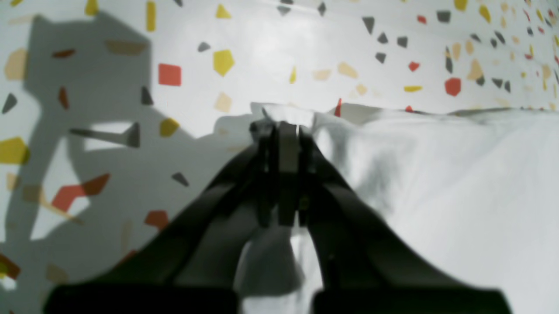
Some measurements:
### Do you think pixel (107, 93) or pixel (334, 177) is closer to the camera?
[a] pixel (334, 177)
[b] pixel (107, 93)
a

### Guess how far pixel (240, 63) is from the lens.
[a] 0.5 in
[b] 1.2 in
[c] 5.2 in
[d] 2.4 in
c

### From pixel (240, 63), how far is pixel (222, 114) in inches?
1.2 in

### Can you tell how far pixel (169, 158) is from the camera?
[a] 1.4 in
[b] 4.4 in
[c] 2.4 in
b

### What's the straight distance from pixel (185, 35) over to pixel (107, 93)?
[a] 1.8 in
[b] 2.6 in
a

